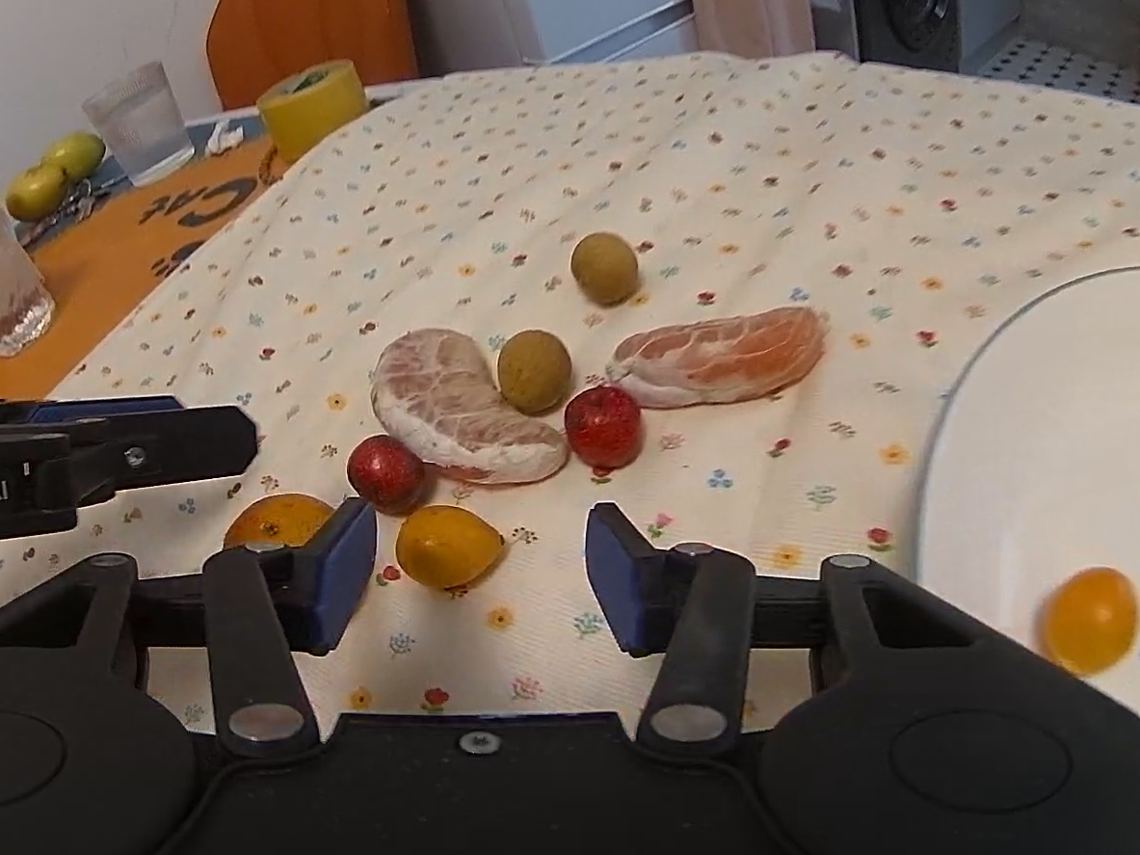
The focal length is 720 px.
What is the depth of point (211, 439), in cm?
17.5
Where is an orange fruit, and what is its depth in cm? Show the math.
Location: (445, 548)
Edge pixels: (409, 517), (479, 575)
Apparent span = sqrt((479 - 409)^2 + (575 - 517)^2) = 91 px
True span ≈ 2.6 cm
Depth = focal length * true span / apparent span = 720 * 2.6 / 91 = 20.6 cm
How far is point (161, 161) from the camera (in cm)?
61.5
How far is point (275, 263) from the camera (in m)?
0.358
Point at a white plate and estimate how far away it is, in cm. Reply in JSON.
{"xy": [1082, 444], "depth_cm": 14.4}
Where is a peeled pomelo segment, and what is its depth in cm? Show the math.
Location: (734, 357)
Edge pixels: (712, 320), (725, 402)
Apparent span = sqrt((725 - 712)^2 + (402 - 320)^2) = 83 px
True span ≈ 2.6 cm
Depth = focal length * true span / apparent span = 720 * 2.6 / 83 = 22.6 cm
